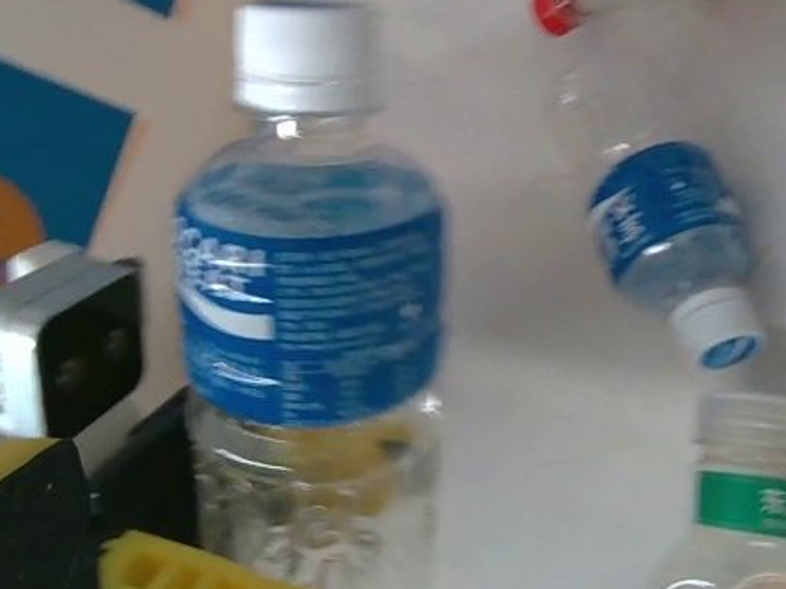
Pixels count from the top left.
1. which way from the jaws is the bottle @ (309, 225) in the image, right or left? Answer in JSON.
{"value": "left"}
2. If the gripper wants to steer clear of the label, which way should it move laterally? Answer in JSON.
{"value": "right"}
